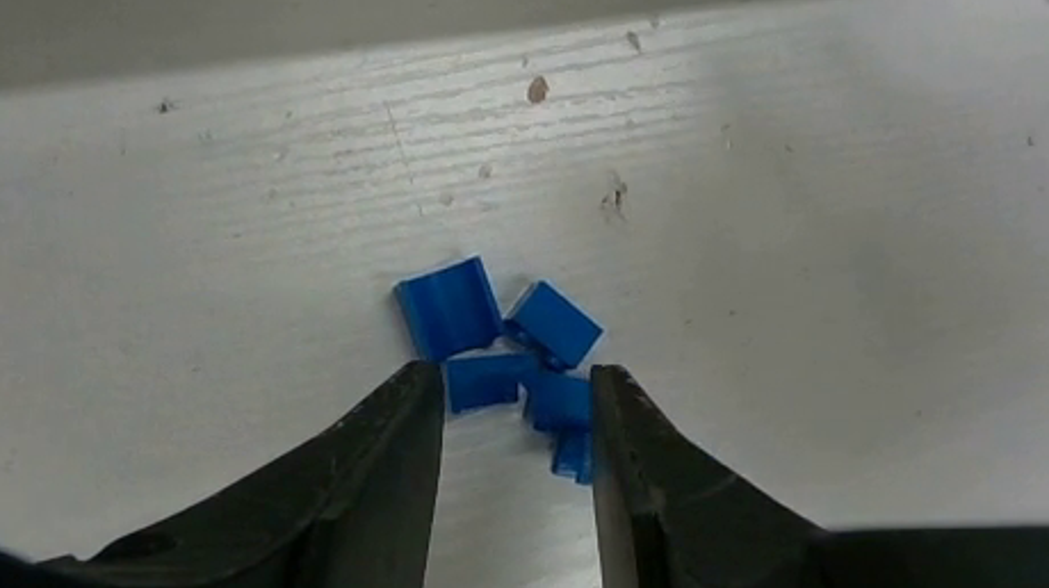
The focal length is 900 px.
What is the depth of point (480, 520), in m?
0.169
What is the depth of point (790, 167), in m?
0.195
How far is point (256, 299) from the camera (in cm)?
16.1
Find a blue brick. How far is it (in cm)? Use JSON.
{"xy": [548, 324], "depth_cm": 16.8}
